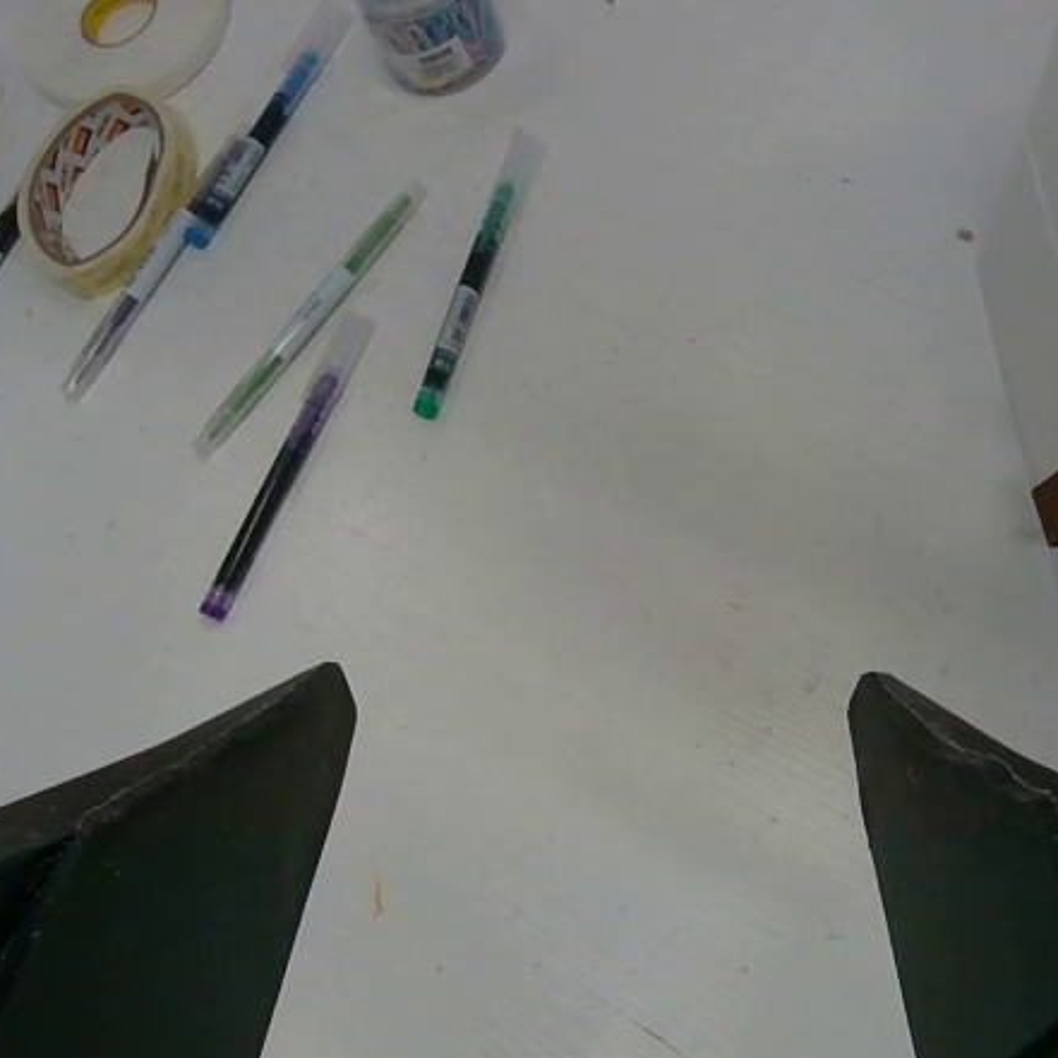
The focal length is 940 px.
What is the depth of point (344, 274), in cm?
41.0
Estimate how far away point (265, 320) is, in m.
0.417
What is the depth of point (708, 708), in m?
0.341
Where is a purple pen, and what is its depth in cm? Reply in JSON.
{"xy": [353, 334], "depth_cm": 40.0}
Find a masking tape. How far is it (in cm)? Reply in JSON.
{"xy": [113, 113], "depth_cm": 45.5}
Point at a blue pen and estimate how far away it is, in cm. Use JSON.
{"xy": [193, 226], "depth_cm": 43.1}
